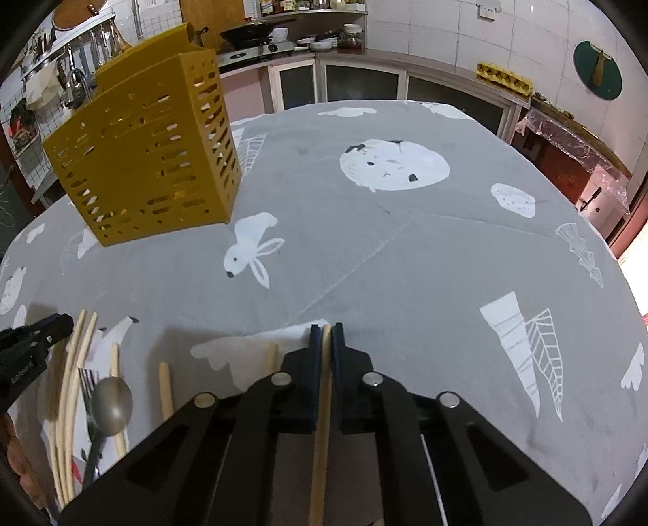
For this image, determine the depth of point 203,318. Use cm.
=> 13.4
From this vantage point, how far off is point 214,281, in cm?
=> 14.9
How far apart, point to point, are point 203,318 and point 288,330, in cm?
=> 5.3
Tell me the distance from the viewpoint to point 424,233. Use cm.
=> 16.6
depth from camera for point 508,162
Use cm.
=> 23.6
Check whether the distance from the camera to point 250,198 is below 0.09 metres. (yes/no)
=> No.
